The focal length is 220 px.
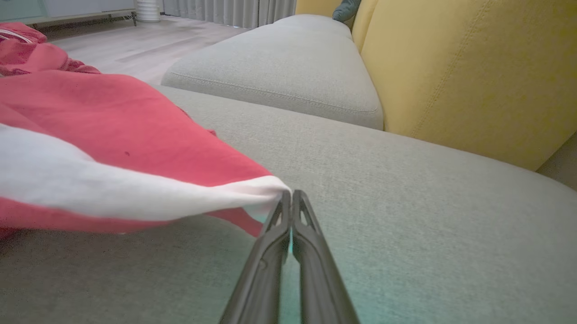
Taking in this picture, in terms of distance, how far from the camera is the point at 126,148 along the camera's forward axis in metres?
0.119

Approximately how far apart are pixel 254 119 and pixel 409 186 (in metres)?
0.198

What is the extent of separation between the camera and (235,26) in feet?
10.821

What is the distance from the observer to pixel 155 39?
206.9 centimetres

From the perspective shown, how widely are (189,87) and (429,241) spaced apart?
0.545 m

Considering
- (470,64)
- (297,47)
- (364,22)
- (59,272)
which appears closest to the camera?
(59,272)

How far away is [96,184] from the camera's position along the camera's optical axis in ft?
0.282

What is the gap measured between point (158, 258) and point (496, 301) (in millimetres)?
219

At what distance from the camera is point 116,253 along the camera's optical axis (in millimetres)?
130

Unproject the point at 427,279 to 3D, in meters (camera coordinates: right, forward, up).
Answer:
(0.092, 0.145, -0.066)

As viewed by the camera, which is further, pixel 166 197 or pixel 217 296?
pixel 217 296

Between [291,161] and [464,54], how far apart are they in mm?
375

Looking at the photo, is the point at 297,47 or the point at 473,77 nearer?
the point at 473,77

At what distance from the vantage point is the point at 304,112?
1.664 ft

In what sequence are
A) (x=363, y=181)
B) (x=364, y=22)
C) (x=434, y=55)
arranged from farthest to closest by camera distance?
1. (x=364, y=22)
2. (x=434, y=55)
3. (x=363, y=181)

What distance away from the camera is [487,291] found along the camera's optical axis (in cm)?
14.5

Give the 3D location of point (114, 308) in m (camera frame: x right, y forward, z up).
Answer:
(-0.089, 0.110, -0.066)

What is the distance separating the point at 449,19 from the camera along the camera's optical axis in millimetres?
374

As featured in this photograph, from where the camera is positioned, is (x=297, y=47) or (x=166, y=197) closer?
(x=166, y=197)

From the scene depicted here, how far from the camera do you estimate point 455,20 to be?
14.21 inches

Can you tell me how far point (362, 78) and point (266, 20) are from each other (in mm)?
3302

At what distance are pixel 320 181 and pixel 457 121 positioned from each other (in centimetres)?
37.6

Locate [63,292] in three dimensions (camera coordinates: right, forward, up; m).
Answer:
(-0.119, 0.111, -0.060)
